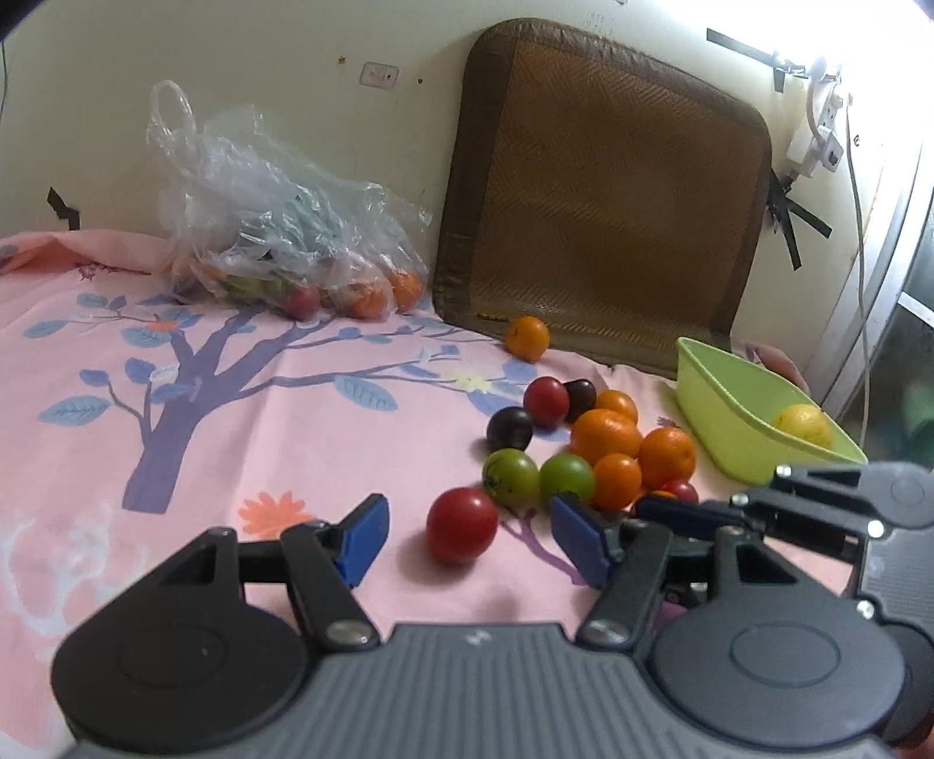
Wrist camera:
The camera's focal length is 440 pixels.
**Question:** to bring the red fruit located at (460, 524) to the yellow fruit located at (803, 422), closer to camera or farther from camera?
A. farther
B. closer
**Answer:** A

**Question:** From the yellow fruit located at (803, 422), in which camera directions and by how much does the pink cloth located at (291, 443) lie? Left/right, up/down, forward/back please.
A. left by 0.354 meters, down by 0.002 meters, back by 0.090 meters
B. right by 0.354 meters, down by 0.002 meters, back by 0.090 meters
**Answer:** A

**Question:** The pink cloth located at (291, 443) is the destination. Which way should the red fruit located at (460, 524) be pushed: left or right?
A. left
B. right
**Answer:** A

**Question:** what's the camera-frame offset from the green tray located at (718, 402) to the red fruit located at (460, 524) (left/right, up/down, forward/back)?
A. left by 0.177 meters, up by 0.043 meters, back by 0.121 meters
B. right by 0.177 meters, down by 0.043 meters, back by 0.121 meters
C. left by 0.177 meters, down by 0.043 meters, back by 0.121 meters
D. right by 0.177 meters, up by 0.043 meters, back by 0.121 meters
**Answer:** C

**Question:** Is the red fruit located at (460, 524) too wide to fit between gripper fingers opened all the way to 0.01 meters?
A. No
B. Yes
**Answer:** B

